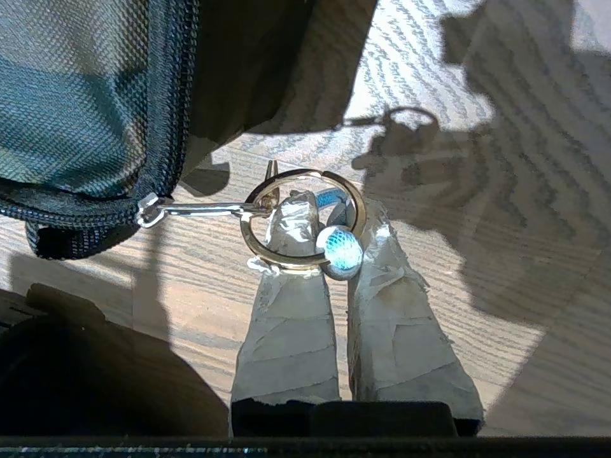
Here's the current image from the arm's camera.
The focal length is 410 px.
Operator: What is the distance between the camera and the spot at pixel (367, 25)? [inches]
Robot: roughly 9 in
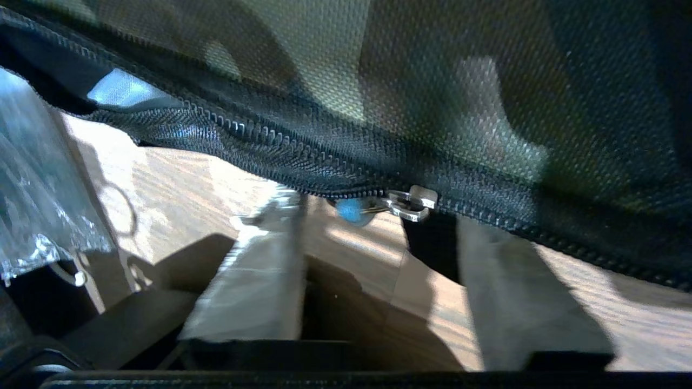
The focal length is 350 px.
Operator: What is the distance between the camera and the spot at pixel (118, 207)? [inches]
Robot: roughly 19 in
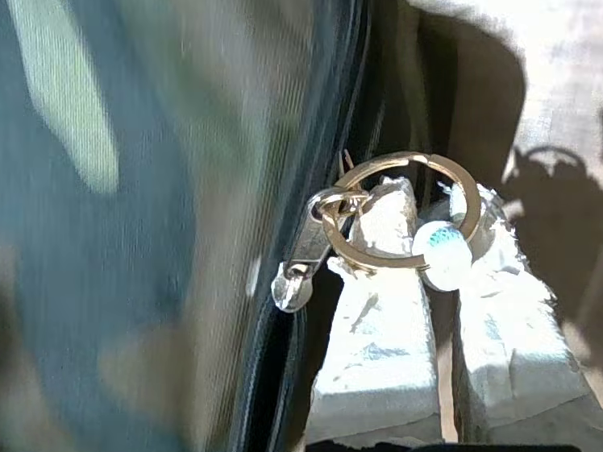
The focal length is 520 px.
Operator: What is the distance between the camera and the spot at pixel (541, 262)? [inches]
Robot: roughly 10 in
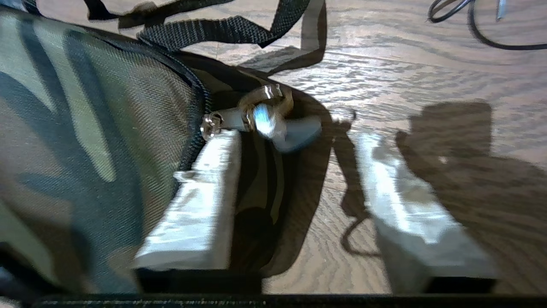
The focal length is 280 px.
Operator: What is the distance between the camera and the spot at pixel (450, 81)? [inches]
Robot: roughly 10 in
